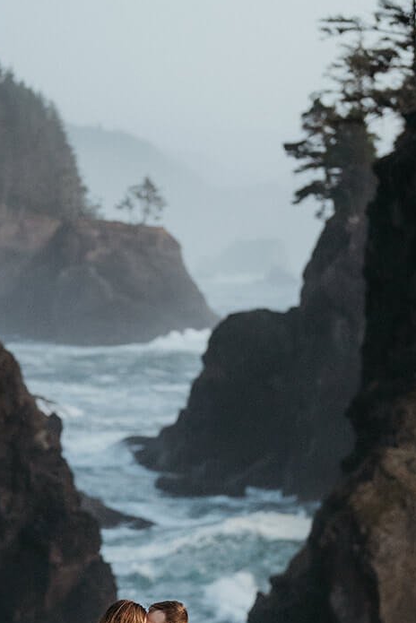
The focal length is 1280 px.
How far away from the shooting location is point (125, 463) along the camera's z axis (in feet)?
202

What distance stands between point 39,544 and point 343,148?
2719cm

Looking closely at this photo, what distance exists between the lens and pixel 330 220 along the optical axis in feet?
185

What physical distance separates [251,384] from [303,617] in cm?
2930

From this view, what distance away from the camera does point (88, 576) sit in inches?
1426

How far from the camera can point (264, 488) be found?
5495 cm

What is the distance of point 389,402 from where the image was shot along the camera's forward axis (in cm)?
2728

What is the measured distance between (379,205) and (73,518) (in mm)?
12748

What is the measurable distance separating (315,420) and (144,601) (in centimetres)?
1505

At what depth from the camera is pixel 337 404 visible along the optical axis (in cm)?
5277

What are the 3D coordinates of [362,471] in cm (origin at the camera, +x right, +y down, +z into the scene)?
(309, 321, 2564)

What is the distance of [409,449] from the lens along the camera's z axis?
2579cm

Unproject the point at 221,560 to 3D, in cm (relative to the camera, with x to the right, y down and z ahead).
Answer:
(48, 889, 4523)

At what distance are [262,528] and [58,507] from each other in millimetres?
15286

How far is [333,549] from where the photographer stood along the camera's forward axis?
25065 mm

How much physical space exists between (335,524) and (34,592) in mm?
13117

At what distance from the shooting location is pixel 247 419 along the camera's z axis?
5647 cm

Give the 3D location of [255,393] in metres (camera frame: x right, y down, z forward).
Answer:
(2.09, 3.61, 56.04)
